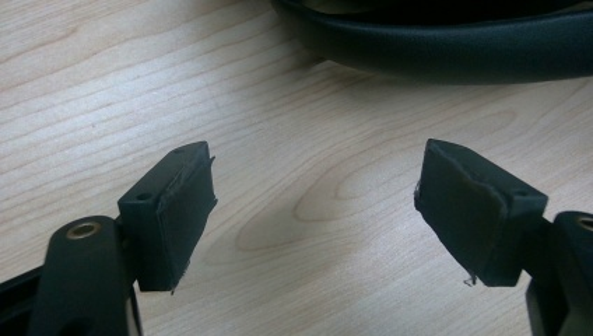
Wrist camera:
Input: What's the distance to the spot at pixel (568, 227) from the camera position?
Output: 6.4 centimeters
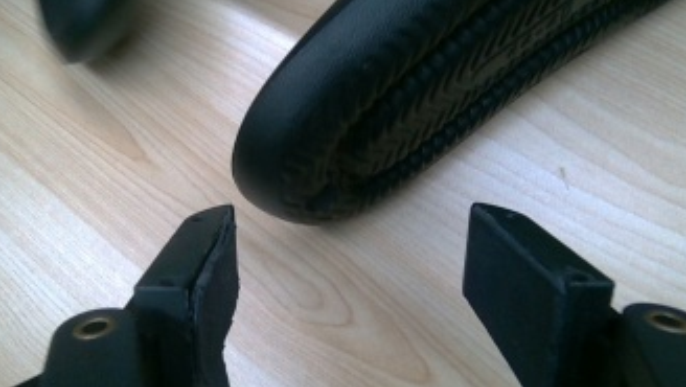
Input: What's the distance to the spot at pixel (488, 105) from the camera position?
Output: 18.2 centimeters
